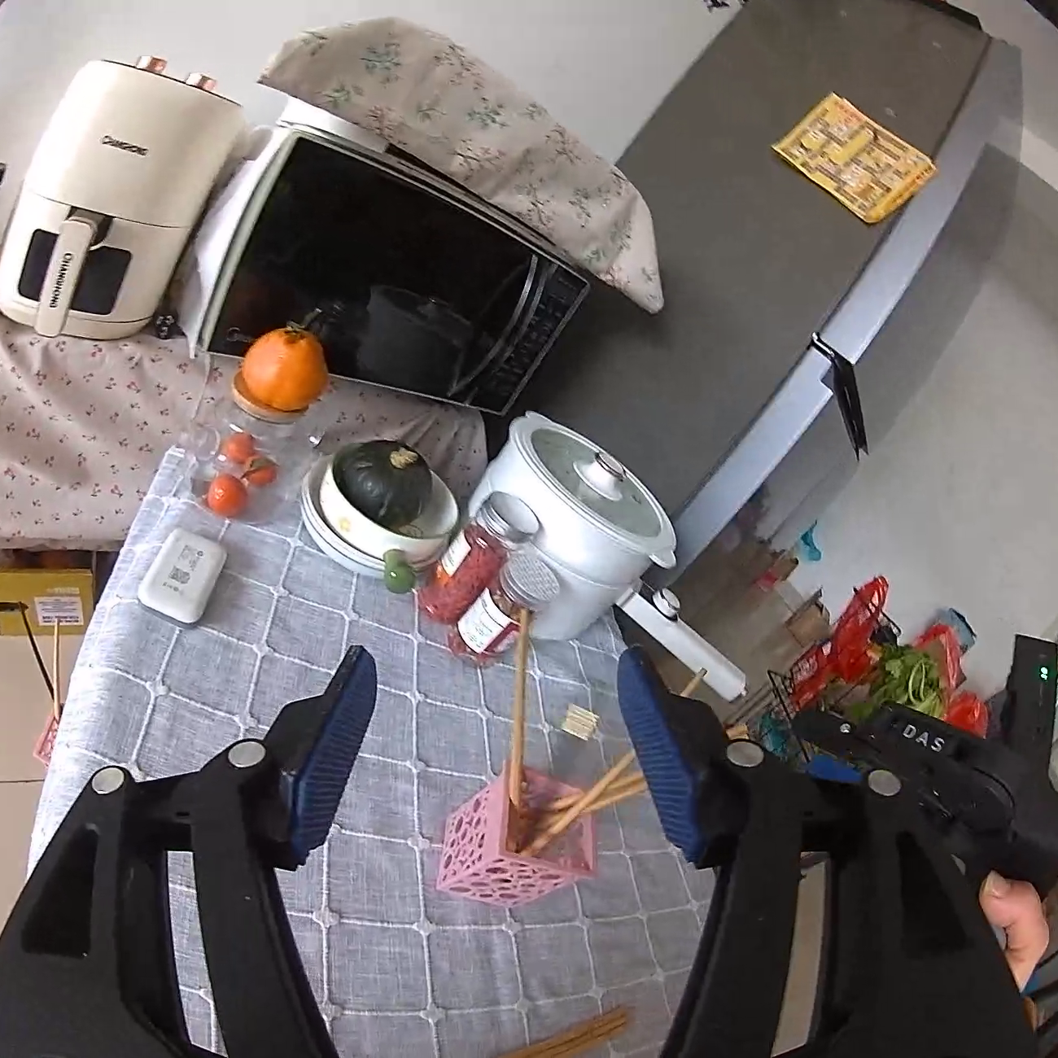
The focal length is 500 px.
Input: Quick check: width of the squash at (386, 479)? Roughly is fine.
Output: Maybe 4 inches.
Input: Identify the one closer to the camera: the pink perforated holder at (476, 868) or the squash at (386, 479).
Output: The closer one is the pink perforated holder.
